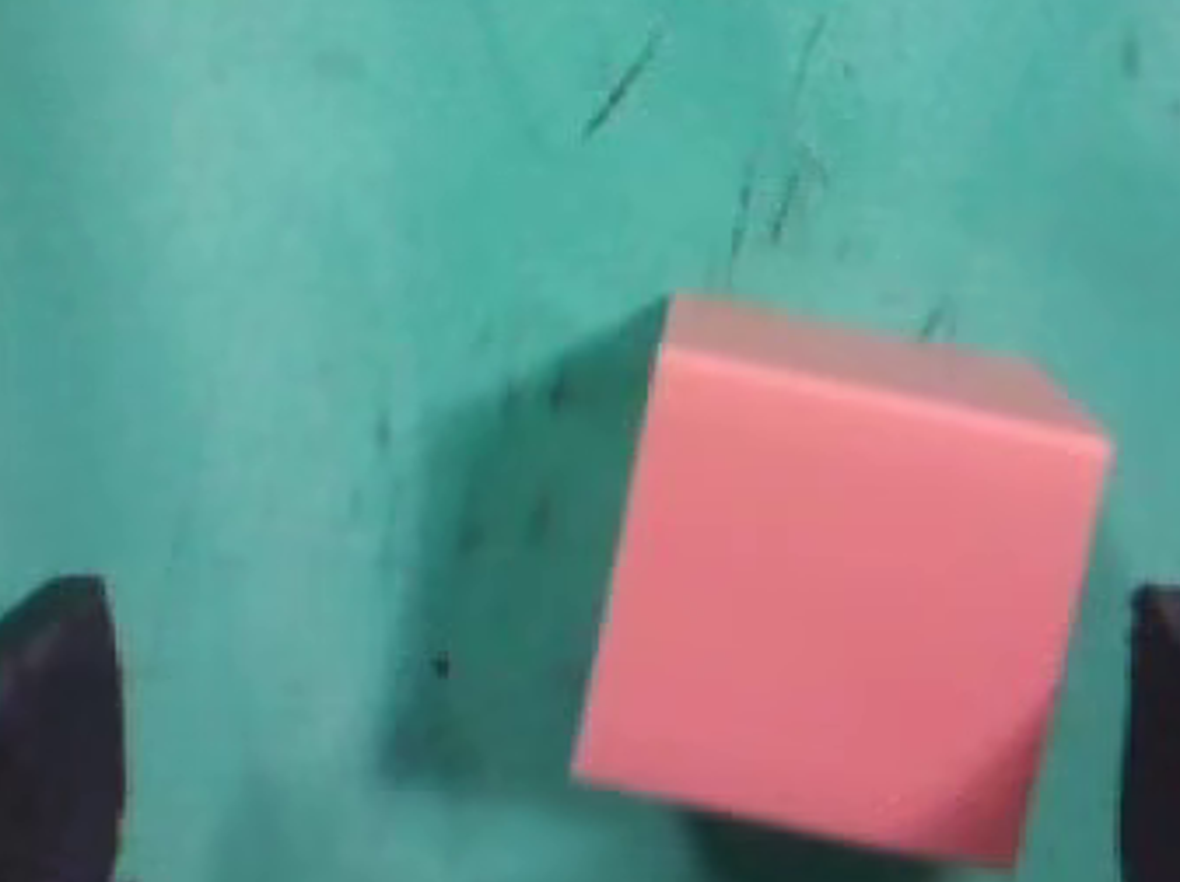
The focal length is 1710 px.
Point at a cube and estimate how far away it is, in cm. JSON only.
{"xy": [849, 575], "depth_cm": 12.2}
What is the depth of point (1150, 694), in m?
0.110
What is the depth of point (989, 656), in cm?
12.1
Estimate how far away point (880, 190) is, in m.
0.151
